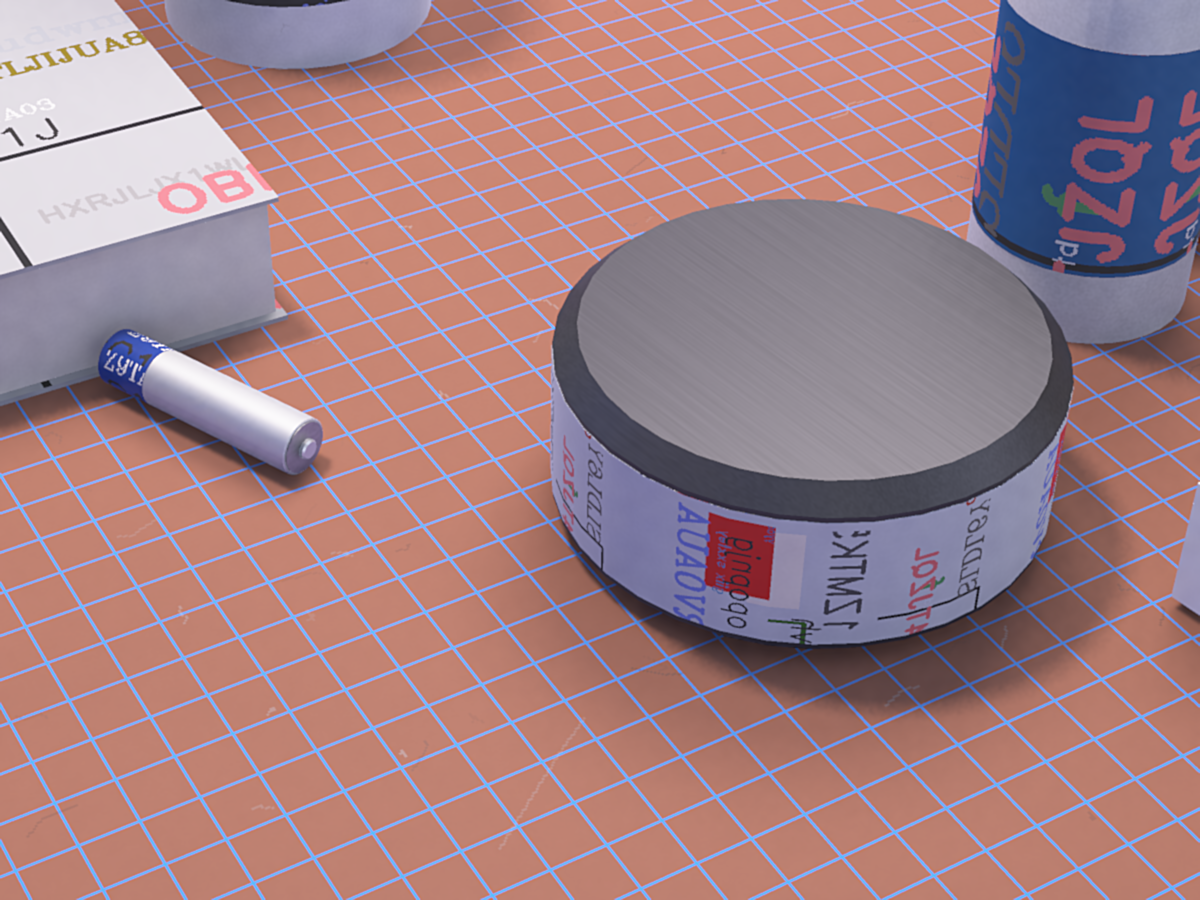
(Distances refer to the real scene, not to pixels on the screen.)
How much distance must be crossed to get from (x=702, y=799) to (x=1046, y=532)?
86 millimetres

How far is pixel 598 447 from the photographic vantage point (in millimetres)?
367

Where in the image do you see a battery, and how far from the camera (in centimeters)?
(211, 401), 40.7 centimeters

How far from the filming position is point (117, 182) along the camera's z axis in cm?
42.7

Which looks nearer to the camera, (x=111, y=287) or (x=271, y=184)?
(x=111, y=287)

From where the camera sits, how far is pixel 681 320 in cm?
38.4

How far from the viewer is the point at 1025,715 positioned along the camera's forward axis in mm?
365

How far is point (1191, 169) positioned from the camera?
1.383 ft

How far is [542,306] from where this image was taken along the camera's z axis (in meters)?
0.45

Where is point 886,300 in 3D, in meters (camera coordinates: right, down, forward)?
(0.047, -0.025, 0.389)

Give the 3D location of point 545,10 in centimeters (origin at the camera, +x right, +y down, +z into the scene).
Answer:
(-1.2, -10.0, 53.5)

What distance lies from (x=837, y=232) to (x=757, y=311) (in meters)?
0.03

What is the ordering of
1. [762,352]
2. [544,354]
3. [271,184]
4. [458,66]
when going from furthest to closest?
[458,66] > [271,184] > [544,354] > [762,352]

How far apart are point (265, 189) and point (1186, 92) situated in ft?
0.54

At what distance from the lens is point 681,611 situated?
37.2 cm

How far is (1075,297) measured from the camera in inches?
17.10

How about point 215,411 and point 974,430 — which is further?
point 215,411

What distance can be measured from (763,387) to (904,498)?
0.102ft
